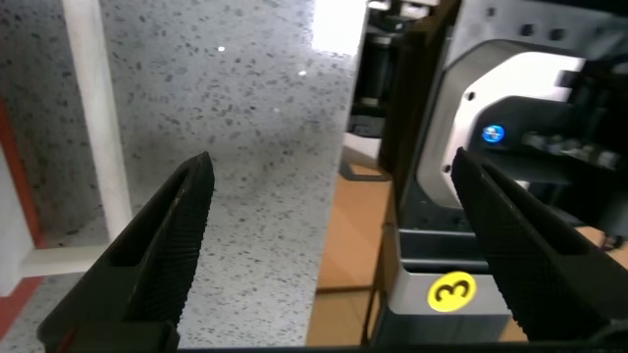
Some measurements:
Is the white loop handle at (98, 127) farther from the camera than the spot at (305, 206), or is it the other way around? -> The spot at (305, 206).
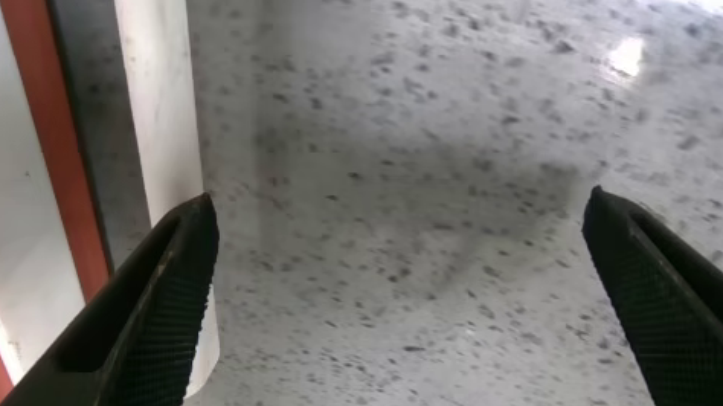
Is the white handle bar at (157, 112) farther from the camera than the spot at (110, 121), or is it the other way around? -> The spot at (110, 121).
